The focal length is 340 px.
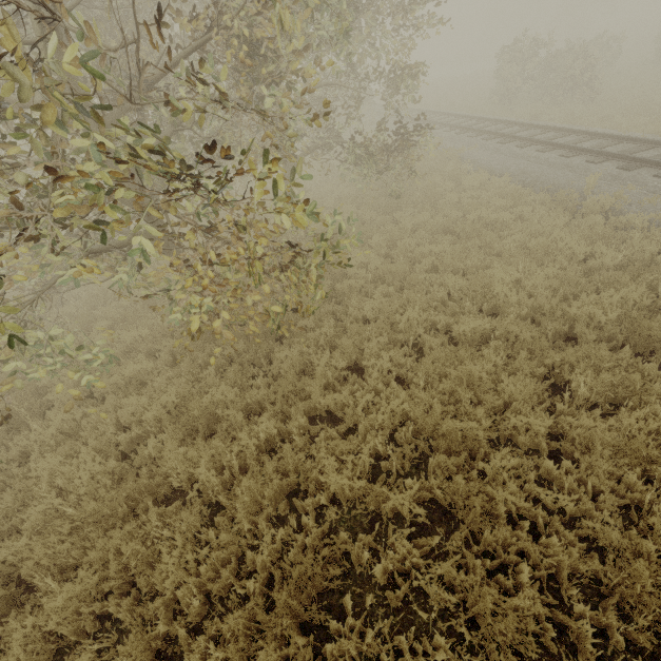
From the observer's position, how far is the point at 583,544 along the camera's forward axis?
345 centimetres

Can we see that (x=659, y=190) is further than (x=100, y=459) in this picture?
Yes

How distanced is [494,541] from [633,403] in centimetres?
280

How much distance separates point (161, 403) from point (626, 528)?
6.68 metres

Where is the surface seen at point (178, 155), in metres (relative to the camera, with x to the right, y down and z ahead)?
(-1.15, -1.32, 2.55)

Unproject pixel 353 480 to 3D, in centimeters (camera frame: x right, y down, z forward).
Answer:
(30, 195, 439)

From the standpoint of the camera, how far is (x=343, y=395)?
5.35 meters

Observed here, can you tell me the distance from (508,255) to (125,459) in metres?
8.52

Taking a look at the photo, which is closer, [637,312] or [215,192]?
[215,192]

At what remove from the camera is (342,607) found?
3.60 meters

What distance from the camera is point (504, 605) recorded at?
284 centimetres

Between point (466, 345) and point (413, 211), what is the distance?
6421 millimetres

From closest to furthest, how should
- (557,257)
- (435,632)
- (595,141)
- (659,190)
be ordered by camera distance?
(435,632) → (557,257) → (659,190) → (595,141)

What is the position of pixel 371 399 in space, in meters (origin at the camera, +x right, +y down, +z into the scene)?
(0.64, 1.07, 5.25)

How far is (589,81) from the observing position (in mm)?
16819

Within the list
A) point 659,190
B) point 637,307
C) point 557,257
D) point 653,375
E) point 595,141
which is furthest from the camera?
point 595,141

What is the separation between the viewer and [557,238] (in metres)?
7.79

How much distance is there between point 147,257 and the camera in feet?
8.64

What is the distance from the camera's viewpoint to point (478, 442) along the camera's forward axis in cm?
429

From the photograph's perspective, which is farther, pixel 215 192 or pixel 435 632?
pixel 435 632

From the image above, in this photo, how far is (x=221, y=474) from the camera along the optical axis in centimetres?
495

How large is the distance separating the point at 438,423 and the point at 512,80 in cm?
2281

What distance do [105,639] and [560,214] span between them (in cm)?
1112
